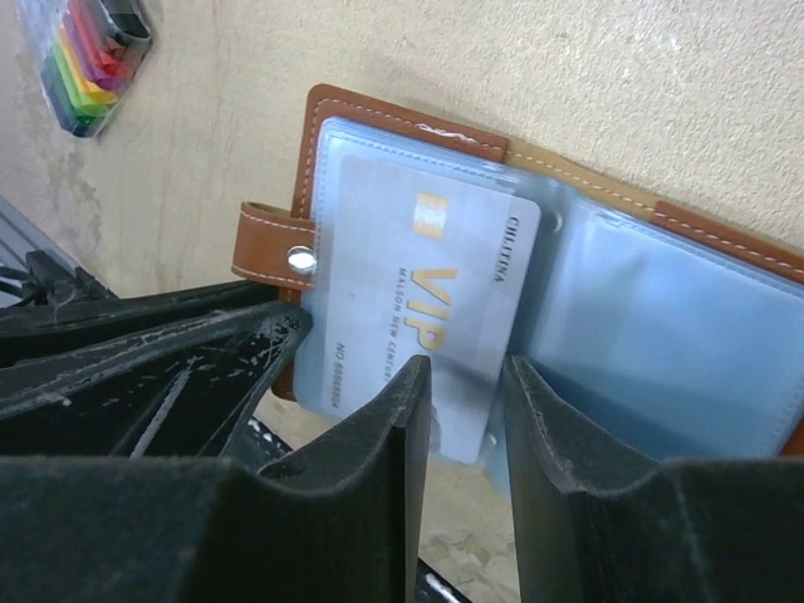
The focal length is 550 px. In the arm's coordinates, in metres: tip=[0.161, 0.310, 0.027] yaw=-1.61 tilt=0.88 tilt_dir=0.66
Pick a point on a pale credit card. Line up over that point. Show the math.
Pale credit card: at (434, 235)
Where the gripper would land: (468, 365)
Gap right in the picture ≈ -0.007 m
Gap up in the picture ≈ 0.035 m
Picture right, in the arm's axes = (cos(yaw), sin(yaw)) = (cos(-1.61), sin(-1.61)) = (-0.039, -0.999)
Picture up, in the arm's axes = (-sin(yaw), cos(yaw)) = (0.999, -0.039)
Move = gap right × picture right + gap up × picture up = -0.007 × (-0.039, -0.999) + 0.035 × (0.999, -0.039) = (0.035, 0.006) m
Target = tip + move = (0.161, 0.310) + (0.035, 0.006) = (0.196, 0.316) m
Length of the move = √(0.035² + 0.006²) = 0.036 m
Already lined up (within 0.02 m)? 0.036 ≥ 0.02, so no
